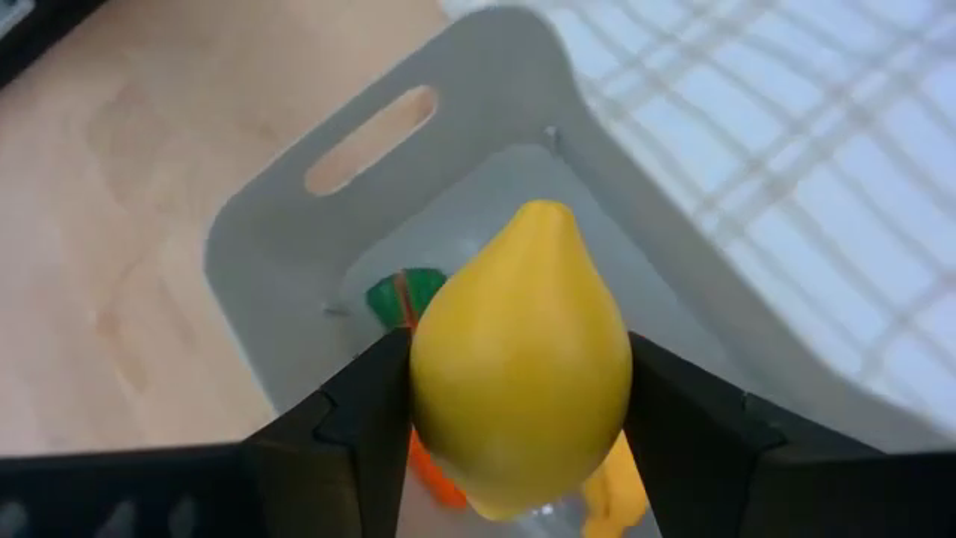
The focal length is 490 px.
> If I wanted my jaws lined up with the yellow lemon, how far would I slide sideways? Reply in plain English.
4 millimetres to the left to line up with the yellow lemon.
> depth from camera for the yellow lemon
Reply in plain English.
Around 77 millimetres.
